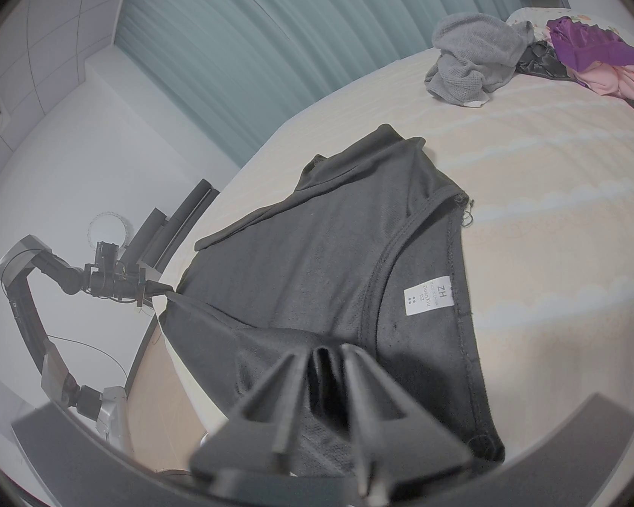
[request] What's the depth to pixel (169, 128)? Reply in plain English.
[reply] Around 1.7 metres.
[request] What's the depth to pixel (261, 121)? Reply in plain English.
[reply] Around 1.7 metres.
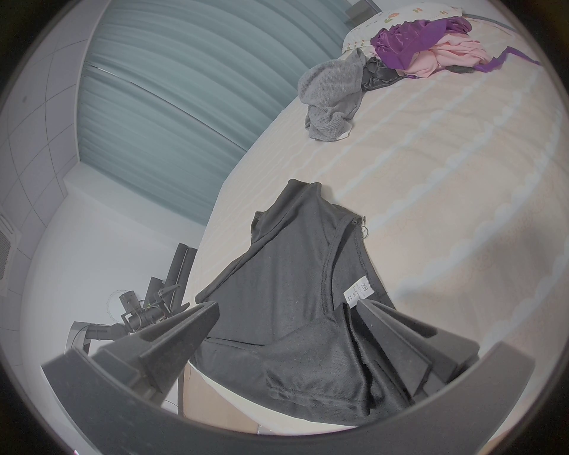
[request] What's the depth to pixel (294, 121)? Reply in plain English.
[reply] Around 0.6 metres.
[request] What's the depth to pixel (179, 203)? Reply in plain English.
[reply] Around 2.1 metres.
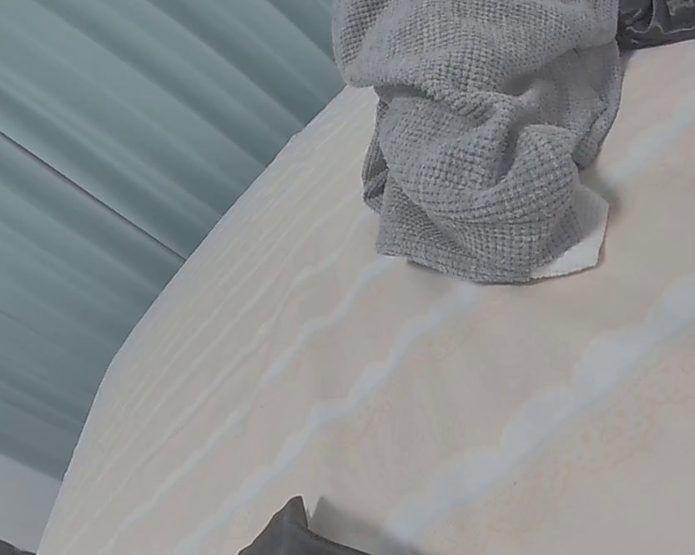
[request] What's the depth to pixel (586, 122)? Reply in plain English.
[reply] Around 0.2 metres.
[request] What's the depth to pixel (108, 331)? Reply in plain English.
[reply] Around 1.6 metres.
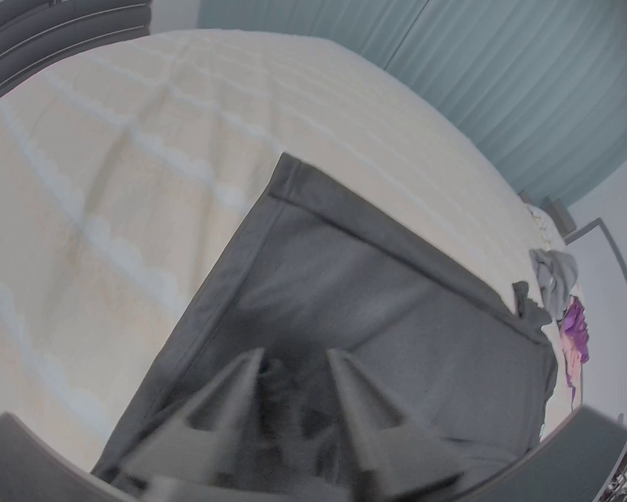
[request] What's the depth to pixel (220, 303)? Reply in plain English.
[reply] Around 0.1 metres.
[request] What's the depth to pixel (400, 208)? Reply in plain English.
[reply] Around 0.2 metres.
